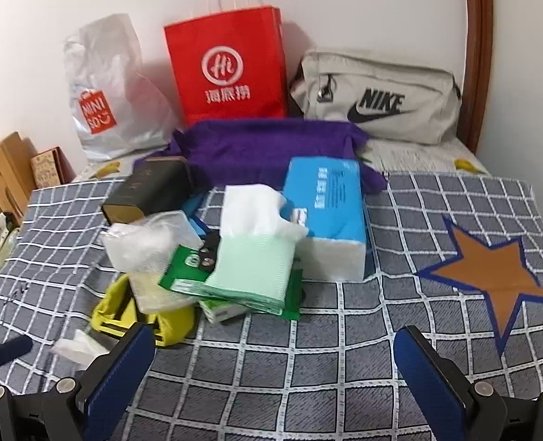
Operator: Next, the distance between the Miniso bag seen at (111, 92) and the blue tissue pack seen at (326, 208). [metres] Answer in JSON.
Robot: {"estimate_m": 0.497}
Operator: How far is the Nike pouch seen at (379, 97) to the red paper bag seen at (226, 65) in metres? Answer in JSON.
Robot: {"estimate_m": 0.310}
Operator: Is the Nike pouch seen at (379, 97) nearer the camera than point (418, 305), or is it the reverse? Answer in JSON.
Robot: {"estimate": "point (418, 305)"}
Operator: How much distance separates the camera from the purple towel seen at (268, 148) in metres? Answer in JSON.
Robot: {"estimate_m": 0.519}
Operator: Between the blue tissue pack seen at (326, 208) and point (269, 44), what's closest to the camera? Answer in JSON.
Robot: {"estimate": "blue tissue pack seen at (326, 208)"}
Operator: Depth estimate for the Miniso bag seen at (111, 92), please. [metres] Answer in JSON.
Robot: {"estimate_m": 0.472}
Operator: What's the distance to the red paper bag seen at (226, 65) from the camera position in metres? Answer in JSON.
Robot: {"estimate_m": 0.517}
